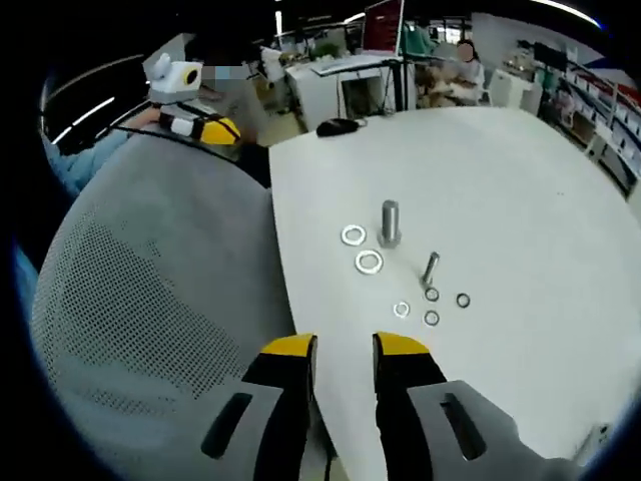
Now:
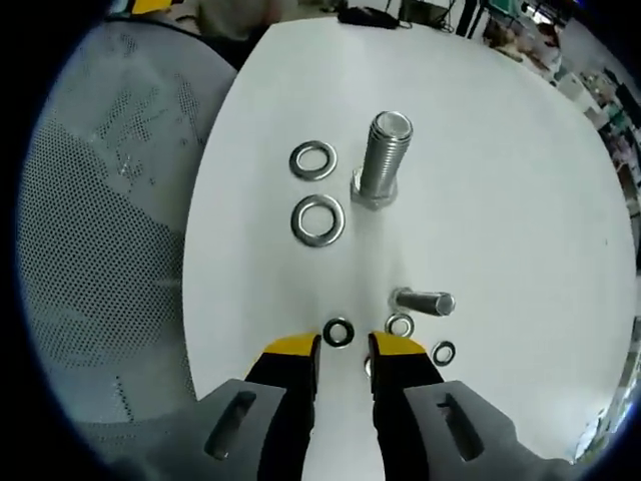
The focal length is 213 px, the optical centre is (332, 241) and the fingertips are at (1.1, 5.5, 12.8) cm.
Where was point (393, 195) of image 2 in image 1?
[399, 237]
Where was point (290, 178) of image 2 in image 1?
[346, 248]
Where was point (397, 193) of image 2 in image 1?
[401, 235]
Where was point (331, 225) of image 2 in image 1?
[376, 262]
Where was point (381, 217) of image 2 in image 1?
[399, 249]
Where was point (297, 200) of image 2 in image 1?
[354, 257]
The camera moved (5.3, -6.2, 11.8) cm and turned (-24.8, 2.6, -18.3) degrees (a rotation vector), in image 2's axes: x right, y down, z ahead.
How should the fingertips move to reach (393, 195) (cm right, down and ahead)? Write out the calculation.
In image 1: (399, 237)
Lens distortion: small
Corrected for the turn = (399, 237) rotated by (24.8, -2.6, 18.3) degrees = (407, 163)
Shift in y = 163 - 195 = -32 px
Pixels from centre = 163 - 241 = -78 px
Depth = (focal length · move down - pixels from centre · move ahead) / shift = (213 · (-6.2) - (-78) · 11.8) / (-32) = (-1320.6 - (-920.4)) / (-32) = -400.2 / (-32) = 12.5 cm
Right of the camera ≈ 3.7 cm
Down from the camera ≈ -2.8 cm
Offset = (right, down, depth) - fingertips = (3.7, -2.8, 12.5) - (1.1, 5.5, 12.8) = (2.6, -8.3, -0.3) cm
Would closing now pinch that exact spot? no
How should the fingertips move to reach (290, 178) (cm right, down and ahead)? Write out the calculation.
In image 1: (346, 248)
Lens distortion: small
Corrected for the turn = (346, 248) rotated by (24.8, -2.6, 18.3) degrees = (350, 156)
Shift in x = 350 - 290 = 60 px
Pixels from centre = 350 - 332 = 18 px
Depth = (focal length · move right - pixels from centre · move ahead) / shift = (213 · 5.3 - 18 · 11.8) / 60 = (1128.9 - 212.4) / 60 = 916.5 / 60 = 15.3 cm
Right of the camera ≈ -3.1 cm
Down from the camera ≈ -4.7 cm
Offset = (right, down, depth) - fingertips = (-3.1, -4.7, 15.3) - (1.1, 5.5, 12.8) = (-4.2, -10.2, 2.5) cm
Would closing now pinch that exact spot? no
